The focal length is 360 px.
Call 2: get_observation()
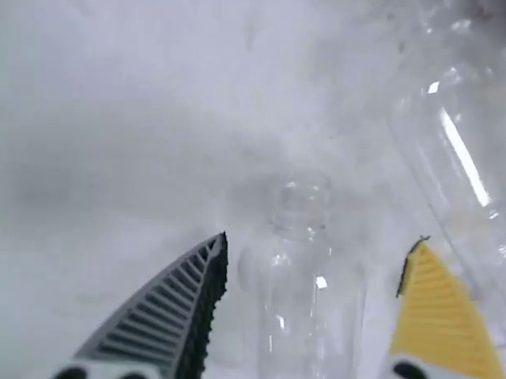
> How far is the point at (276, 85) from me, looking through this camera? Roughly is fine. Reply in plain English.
Somewhere near 114 millimeters.
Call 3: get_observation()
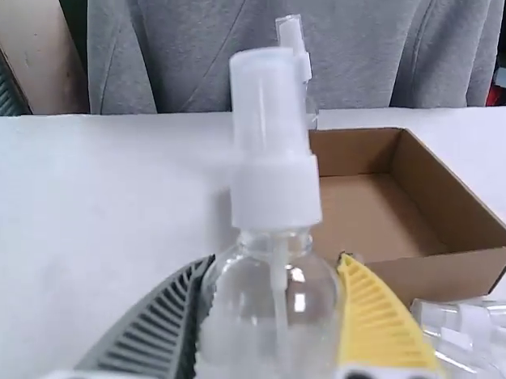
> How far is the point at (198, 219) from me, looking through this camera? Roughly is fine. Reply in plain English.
Its depth is about 356 millimeters.
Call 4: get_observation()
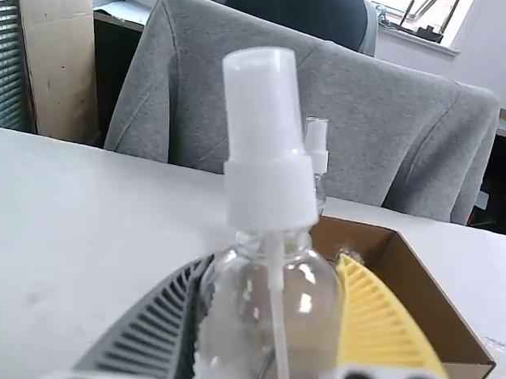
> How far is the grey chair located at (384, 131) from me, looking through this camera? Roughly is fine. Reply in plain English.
I'd say 553 millimeters.
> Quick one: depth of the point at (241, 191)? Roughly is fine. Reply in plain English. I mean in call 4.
Its depth is about 93 millimeters.
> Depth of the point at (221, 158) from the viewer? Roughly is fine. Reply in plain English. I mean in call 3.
Roughly 447 millimeters from the viewpoint.
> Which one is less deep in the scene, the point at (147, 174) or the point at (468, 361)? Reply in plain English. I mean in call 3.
The point at (468, 361), I think.
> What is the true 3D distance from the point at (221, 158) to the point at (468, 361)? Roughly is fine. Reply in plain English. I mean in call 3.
I'd say 314 millimeters.
